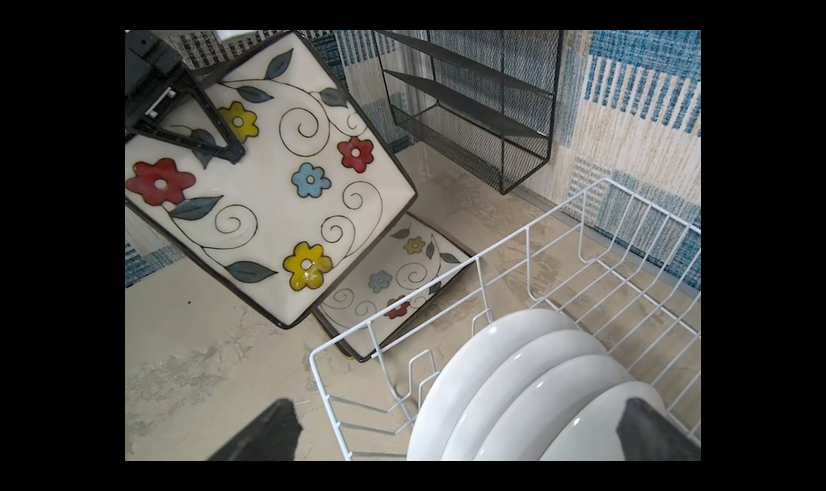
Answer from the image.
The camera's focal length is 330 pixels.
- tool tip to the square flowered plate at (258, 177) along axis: 0.26 m.
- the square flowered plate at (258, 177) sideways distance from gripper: 0.20 m left.
